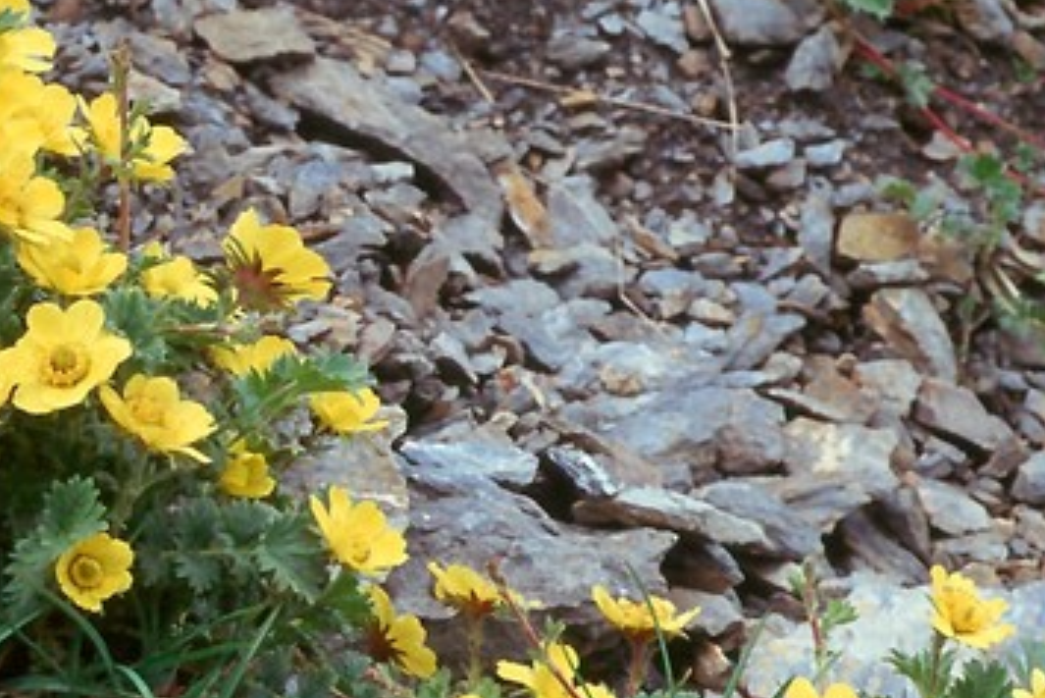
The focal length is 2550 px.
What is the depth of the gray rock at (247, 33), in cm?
420.3
